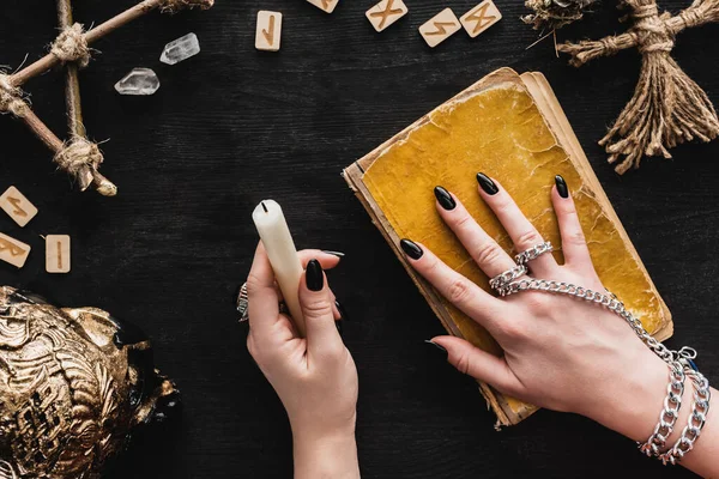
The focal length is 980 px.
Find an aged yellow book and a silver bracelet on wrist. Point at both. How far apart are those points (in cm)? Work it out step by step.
Aged yellow book: pixel (526, 169), depth: about 63.3 cm
Silver bracelet on wrist: pixel (658, 350), depth: about 63.4 cm
Offset across the image: about 14.5 cm
Depth offset = 63.4 - 63.3 = 0.1 cm
Straight-line distance = sqrt(offset across the image^2 + depth offset^2) = sqrt(14.5^2 + 0.1^2) = 14.5 cm
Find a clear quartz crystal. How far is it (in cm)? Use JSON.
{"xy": [138, 83], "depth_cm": 64.9}
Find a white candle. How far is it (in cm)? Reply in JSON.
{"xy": [281, 255], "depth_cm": 53.5}
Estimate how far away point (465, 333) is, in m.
0.636
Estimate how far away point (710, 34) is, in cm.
66.0
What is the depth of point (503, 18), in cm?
65.9
